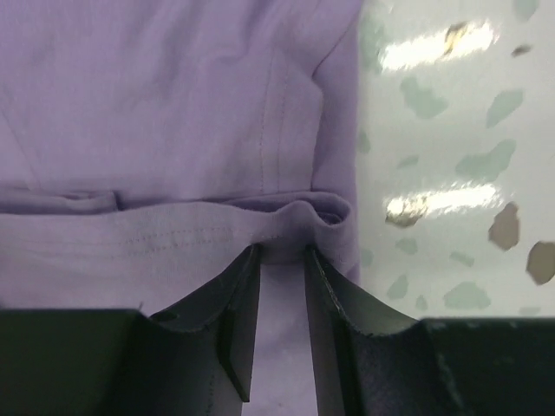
The purple t-shirt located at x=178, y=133 lies to the gripper's left.
In this image, the depth of the purple t-shirt is roughly 14 cm.
